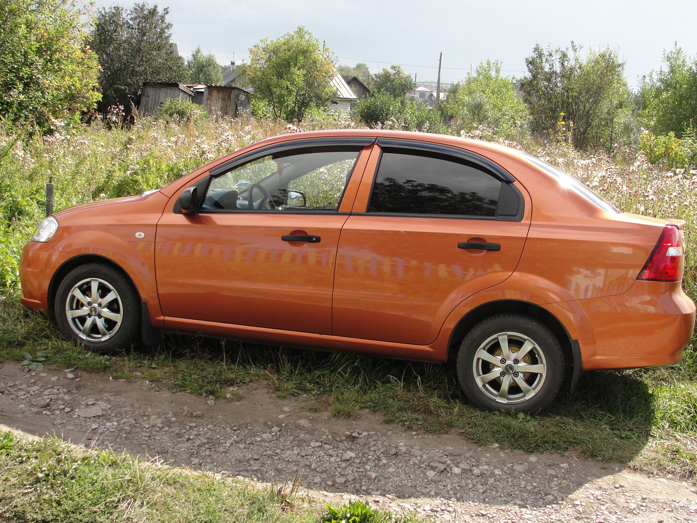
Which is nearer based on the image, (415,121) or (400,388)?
(400,388)

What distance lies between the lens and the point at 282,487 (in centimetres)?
278

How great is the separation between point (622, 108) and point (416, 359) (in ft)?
80.3

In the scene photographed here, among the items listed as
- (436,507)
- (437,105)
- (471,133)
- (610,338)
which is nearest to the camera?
(436,507)

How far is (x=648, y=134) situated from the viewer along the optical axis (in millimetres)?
16562

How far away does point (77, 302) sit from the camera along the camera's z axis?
4.45 m

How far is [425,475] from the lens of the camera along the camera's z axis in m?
3.12

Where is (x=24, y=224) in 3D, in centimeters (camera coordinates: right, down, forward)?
(-415, -47, 725)

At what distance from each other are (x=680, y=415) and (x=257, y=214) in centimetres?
320

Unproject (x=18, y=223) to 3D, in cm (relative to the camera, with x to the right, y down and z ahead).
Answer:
(-430, -49, 739)

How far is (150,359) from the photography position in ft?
14.6

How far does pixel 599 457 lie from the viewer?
3.34 m

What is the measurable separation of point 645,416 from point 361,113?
748 inches

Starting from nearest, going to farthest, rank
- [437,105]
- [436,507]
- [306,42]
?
[436,507]
[306,42]
[437,105]

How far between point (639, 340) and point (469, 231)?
1168 millimetres

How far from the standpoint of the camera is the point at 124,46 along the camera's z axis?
43.4 meters

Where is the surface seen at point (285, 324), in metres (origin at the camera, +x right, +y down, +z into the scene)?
(-0.44, 0.44, 3.96)

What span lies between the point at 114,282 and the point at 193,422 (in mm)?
1365

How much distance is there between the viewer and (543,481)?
3092 millimetres

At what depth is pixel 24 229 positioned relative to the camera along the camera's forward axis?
7109 mm

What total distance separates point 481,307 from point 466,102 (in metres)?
33.0

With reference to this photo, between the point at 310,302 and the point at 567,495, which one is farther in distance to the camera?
the point at 310,302
